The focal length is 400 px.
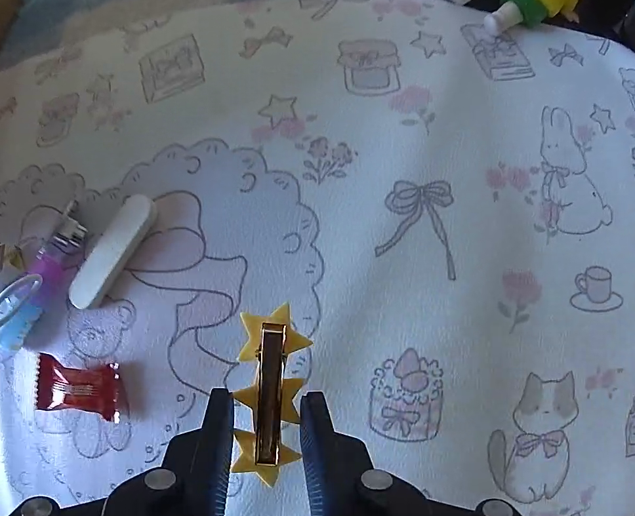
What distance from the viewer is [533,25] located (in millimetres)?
195

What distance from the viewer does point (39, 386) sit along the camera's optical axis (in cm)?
15.3

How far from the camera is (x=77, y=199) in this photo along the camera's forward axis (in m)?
0.190

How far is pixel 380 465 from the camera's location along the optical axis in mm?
153

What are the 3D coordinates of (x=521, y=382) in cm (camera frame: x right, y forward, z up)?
(9.4, 16.0, -5.3)

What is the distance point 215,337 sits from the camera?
170mm

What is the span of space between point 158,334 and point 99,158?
0.344 ft

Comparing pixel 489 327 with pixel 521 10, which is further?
pixel 521 10

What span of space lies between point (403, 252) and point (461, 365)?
0.179ft

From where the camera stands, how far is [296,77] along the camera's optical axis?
0.193 metres

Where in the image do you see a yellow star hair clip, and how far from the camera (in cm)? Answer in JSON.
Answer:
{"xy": [268, 391], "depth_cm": 11.4}

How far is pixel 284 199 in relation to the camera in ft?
0.590

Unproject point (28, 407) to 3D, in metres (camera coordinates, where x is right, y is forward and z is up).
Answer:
(-0.157, 0.168, -0.080)

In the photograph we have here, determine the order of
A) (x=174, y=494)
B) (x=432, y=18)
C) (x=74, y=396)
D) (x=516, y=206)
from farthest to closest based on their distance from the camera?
(x=432, y=18)
(x=516, y=206)
(x=74, y=396)
(x=174, y=494)

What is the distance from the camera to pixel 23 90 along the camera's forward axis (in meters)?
0.213

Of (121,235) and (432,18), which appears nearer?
(121,235)

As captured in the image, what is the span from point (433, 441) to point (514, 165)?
13.4cm

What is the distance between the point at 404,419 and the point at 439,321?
4.3cm
